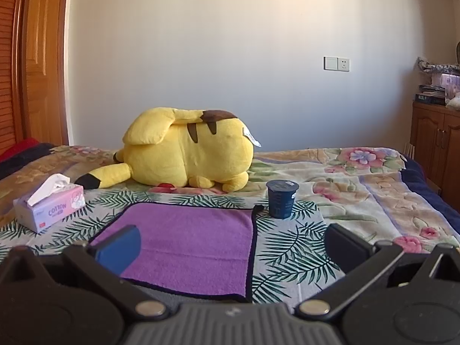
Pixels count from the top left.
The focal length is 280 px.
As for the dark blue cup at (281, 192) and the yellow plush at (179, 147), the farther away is the yellow plush.
